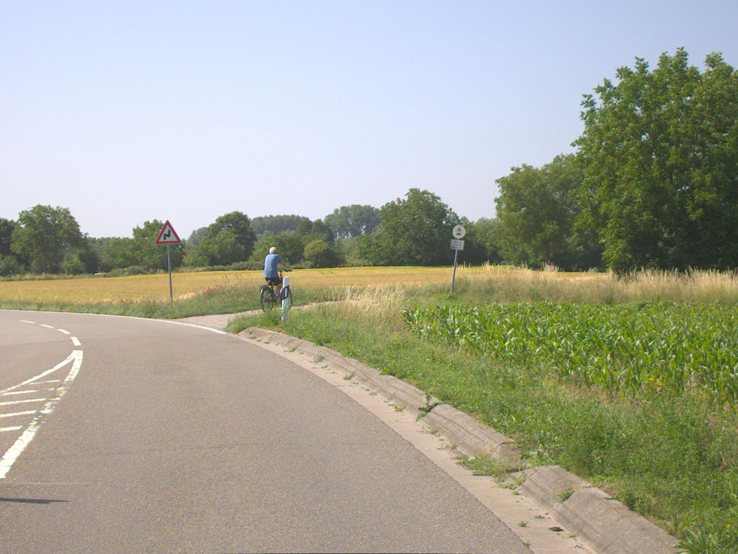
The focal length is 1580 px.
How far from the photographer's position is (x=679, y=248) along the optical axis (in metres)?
69.4

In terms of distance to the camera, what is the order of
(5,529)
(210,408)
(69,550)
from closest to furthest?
(69,550)
(5,529)
(210,408)

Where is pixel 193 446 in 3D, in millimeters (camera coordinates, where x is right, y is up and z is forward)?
(-1391, -1326, 12461)

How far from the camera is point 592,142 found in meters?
74.7

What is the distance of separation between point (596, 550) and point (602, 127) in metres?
67.4

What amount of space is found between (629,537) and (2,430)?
7.22 meters

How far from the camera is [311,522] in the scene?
8940 millimetres

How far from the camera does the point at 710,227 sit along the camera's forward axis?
2711 inches

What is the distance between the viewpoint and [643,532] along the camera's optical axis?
7.97 m

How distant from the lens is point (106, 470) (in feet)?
36.4

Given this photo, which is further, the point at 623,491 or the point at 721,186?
the point at 721,186

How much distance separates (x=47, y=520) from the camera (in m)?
8.93

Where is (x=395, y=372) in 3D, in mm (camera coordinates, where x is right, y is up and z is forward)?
(306, -1090, 18185)

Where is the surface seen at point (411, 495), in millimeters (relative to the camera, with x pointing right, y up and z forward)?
(270, -1375, 10055)

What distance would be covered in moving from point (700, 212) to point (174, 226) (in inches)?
1220

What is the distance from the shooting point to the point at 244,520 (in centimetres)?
905

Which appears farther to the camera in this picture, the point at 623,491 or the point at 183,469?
the point at 183,469

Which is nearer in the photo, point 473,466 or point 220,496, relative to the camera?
point 220,496

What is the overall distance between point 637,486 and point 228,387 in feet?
32.7

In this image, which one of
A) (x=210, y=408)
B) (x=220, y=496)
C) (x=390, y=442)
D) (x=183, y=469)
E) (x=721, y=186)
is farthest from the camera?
(x=721, y=186)

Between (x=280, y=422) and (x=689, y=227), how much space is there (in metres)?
56.7

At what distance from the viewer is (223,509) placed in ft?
30.7

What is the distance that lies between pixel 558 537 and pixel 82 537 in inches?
101
